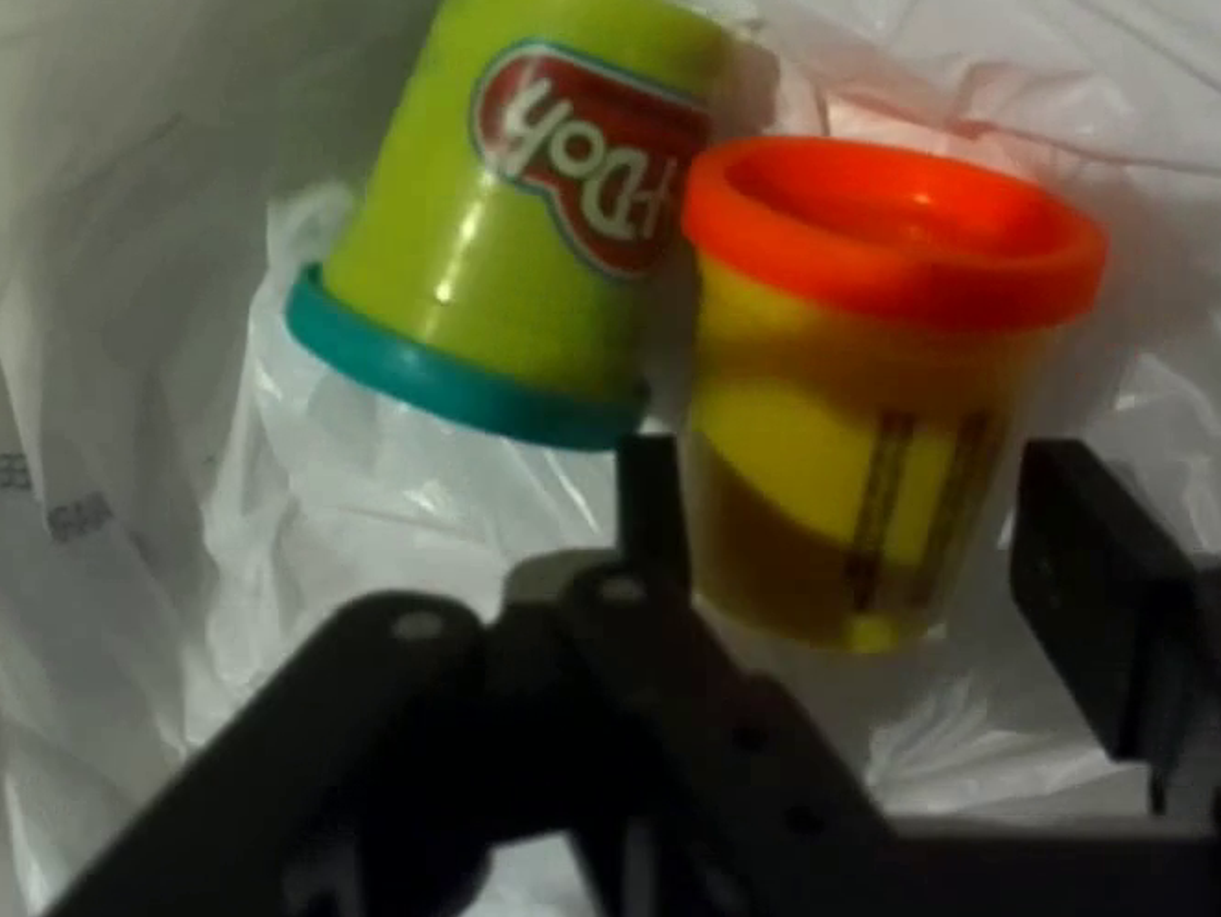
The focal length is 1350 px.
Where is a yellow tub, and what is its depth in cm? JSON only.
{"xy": [843, 421], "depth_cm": 15.4}
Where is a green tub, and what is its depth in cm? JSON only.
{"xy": [493, 202], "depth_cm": 16.1}
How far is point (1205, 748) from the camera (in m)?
0.113
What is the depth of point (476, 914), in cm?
22.8
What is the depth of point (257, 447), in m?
0.212
